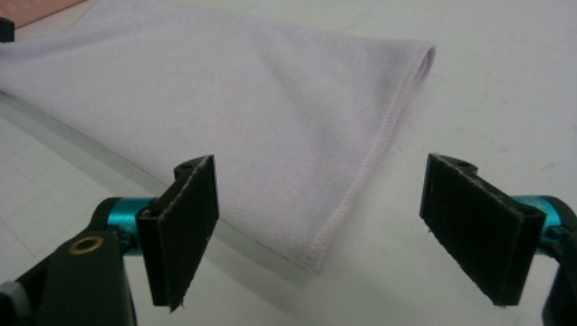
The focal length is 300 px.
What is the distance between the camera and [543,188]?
0.156m

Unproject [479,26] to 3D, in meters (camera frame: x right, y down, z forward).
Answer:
(0.176, -0.126, 0.271)

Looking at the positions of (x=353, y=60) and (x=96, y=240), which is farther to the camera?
(x=353, y=60)

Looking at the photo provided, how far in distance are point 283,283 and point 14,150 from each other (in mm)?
226

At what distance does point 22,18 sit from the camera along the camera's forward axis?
367 millimetres

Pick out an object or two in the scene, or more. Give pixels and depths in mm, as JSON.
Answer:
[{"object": "cloth", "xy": [225, 101], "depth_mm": 231}]

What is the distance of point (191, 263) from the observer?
0.081m

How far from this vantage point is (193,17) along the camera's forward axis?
34.1cm

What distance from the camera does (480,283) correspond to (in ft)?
0.248

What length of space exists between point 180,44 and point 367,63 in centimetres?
18.8

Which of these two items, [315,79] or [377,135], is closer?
[377,135]

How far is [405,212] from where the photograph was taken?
0.154 metres

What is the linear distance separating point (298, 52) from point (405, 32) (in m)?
0.104

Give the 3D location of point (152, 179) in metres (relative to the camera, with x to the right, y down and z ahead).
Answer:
(-0.086, 0.010, 0.186)

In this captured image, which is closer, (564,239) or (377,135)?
(564,239)

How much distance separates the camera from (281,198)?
16.7cm

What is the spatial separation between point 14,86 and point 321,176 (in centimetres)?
30.0

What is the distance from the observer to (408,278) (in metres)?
0.133
